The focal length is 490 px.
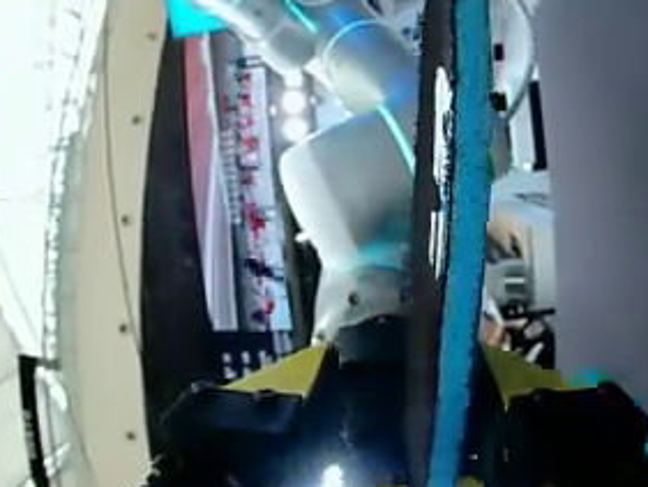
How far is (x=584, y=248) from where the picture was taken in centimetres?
72.1

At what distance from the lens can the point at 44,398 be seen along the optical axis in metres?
5.48

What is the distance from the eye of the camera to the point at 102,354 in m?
6.01

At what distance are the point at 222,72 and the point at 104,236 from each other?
2779 millimetres

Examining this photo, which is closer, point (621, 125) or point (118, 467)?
point (621, 125)

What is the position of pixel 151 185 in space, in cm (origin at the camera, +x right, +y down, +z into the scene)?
(-243.1, -71.9, 650.3)

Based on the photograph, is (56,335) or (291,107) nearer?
(56,335)

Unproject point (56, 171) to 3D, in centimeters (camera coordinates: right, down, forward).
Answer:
(-349.1, -75.3, 559.9)

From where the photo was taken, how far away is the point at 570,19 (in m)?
0.62

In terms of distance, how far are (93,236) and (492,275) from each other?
5176 mm

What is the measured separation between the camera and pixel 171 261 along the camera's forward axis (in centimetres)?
663.4

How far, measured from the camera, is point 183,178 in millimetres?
6579

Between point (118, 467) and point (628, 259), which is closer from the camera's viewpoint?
point (628, 259)

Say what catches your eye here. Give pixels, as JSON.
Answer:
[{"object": "insole", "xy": [448, 220]}]

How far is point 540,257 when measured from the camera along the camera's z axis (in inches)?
90.49

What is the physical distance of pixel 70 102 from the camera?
5.44 metres

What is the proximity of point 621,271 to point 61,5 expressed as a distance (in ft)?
19.84

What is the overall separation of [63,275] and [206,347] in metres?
2.26
